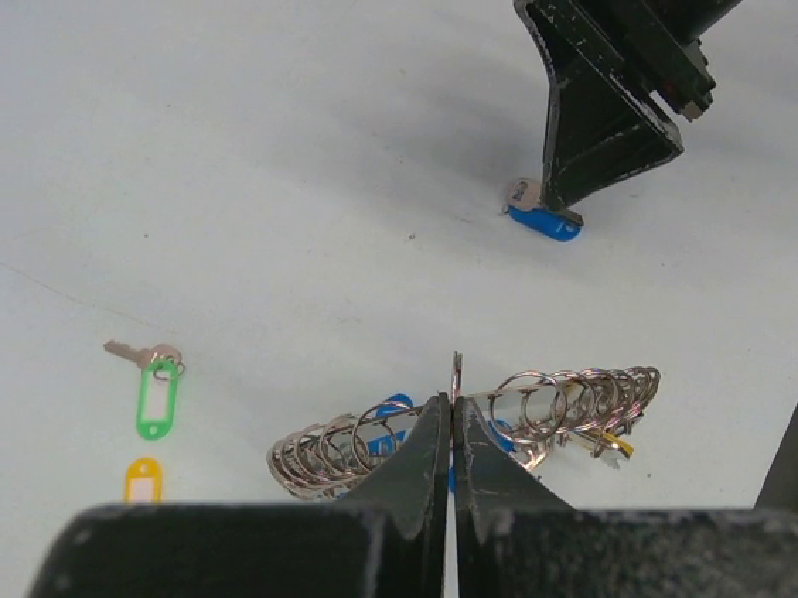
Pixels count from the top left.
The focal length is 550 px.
Operator: If someone slid the orange-tagged key at (143,474) over to the green-tagged key at (162,373), would it travel up or down in the frame?
Robot: up
Operator: In which direction, left or right, would the green-tagged key at (162,373) need to slide to be horizontally centred in this wrist-camera image?
Robot: right
Operator: To be centred horizontally in the shot, must the orange-tagged key at (143,474) move to the right or to the left?
Robot: right
